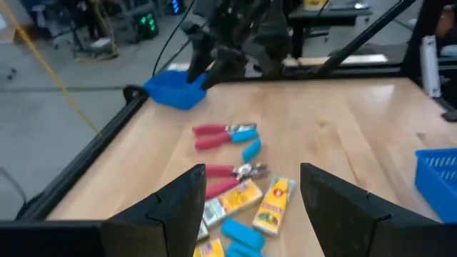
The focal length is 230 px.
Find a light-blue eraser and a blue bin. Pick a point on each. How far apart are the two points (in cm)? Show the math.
Light-blue eraser: at (235, 230), depth: about 29.9 cm
Blue bin: at (435, 182), depth: about 28.9 cm
Gap in the image plane: about 26.0 cm
Depth gap = 29.9 - 28.9 = 1.0 cm
Straight-line distance = sqrt(gap in the image plane^2 + depth gap^2) = sqrt(26.0^2 + 1.0^2) = 26.0 cm
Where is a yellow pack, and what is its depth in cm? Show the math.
Position in the image: (267, 221)
Edge pixels: (263, 200), (285, 208)
Size in the image = sqrt((285 - 263)^2 + (208 - 200)^2) = 23 px
Actual size: about 3.2 cm
Depth = focal length * actual size / size in the image = 230 * 3.2 / 23 = 32.0 cm
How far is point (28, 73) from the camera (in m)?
3.61
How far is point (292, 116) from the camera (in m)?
0.52
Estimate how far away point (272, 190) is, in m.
0.34
